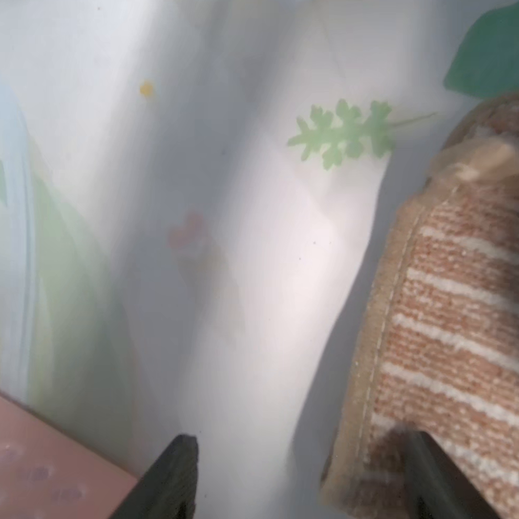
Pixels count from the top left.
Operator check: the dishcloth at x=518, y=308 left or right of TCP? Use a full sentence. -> To center on the dishcloth at x=518, y=308, the arm must translate right.
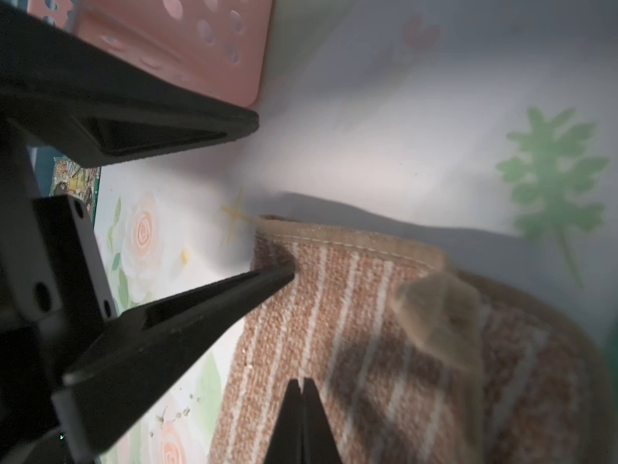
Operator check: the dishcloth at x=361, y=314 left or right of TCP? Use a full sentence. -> To center on the dishcloth at x=361, y=314, the arm must translate right.
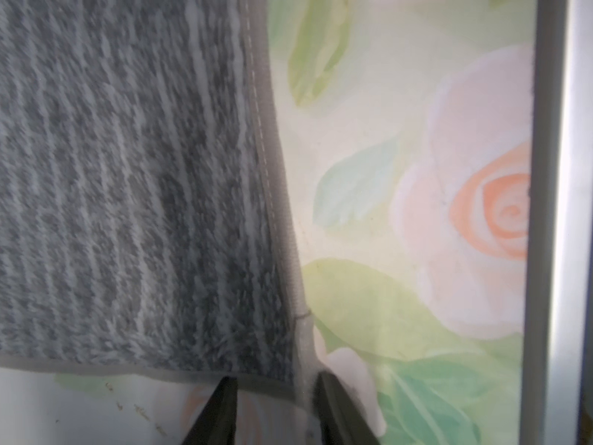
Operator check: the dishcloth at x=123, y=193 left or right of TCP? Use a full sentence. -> To center on the dishcloth at x=123, y=193, the arm must translate left.
